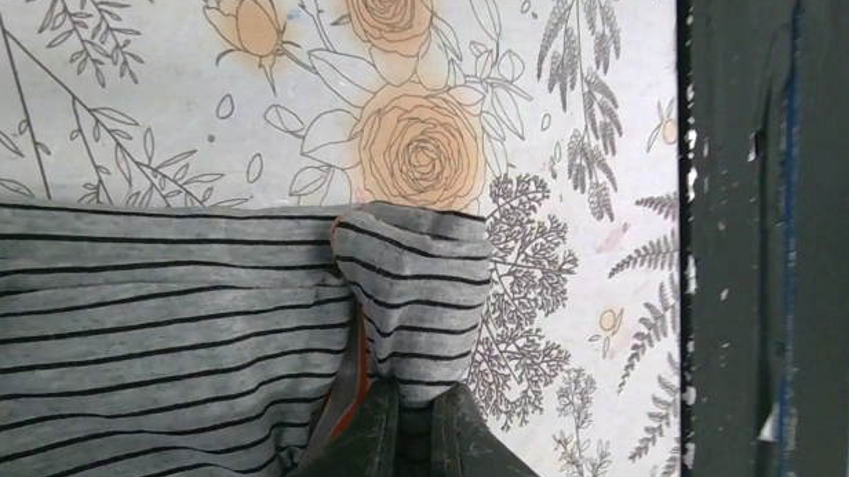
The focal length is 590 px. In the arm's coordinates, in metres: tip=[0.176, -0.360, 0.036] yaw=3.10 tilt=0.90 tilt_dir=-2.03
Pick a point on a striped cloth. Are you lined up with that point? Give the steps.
Striped cloth: at (156, 319)
Where the gripper would land, going straight down: (385, 380)
Gap right in the image: about -0.061 m
Gap up in the image: about 0.019 m
Image right, in the arm's axes = (cos(yaw), sin(yaw)) = (cos(3.10), sin(3.10)) = (-0.999, 0.042)
Image up, in the arm's axes = (-sin(yaw), cos(yaw)) = (-0.042, -0.999)
Move = gap right * image right + gap up * image up = -0.061 * (-0.999, 0.042) + 0.019 * (-0.042, -0.999) = (0.060, -0.022) m
Goal = tip + move = (0.176, -0.360) + (0.060, -0.022) = (0.236, -0.382) m
Length of the move = sqrt(0.060^2 + (-0.022)^2) = 0.064 m
Lined up (within 0.02 m)? 0.064 >= 0.02, so no
